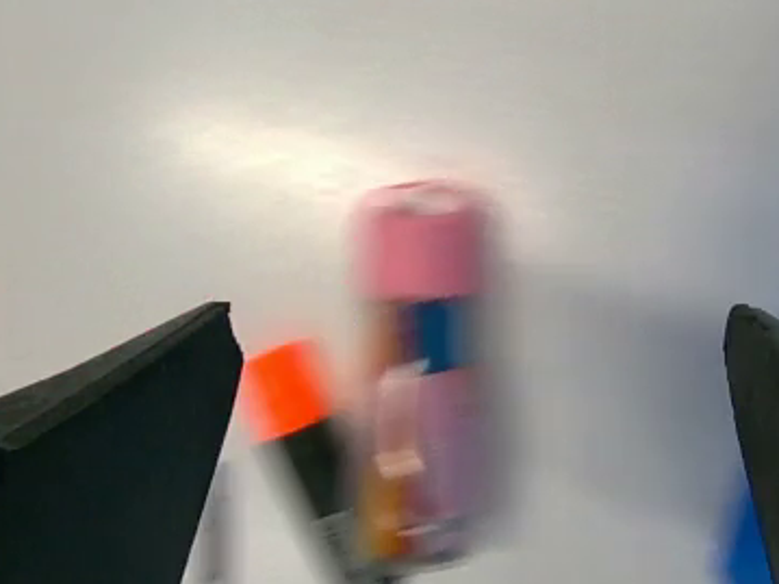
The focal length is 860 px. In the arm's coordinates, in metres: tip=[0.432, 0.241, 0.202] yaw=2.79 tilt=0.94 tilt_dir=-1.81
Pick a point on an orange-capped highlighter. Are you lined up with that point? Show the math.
Orange-capped highlighter: at (287, 407)
Going straight down, the gripper lands at: (567, 295)
Gap right in the image ≈ -0.105 m
Gap up in the image ≈ -0.044 m
Image right, in the arm's axes = (cos(yaw), sin(yaw)) = (cos(2.79), sin(2.79)) = (-0.939, 0.344)
Image up, in the arm's axes = (-sin(yaw), cos(yaw)) = (-0.344, -0.939)
Move = gap right · image right + gap up · image up = -0.105 · (-0.939, 0.344) + (-0.044) · (-0.344, -0.939) = (0.114, 0.005) m
Goal = tip + move = (0.432, 0.241) + (0.114, 0.005) = (0.546, 0.246) m
Distance to move = √(0.114² + 0.005²) = 0.114 m
Lined up (within 0.02 m)? 0.114 ≥ 0.02, so no
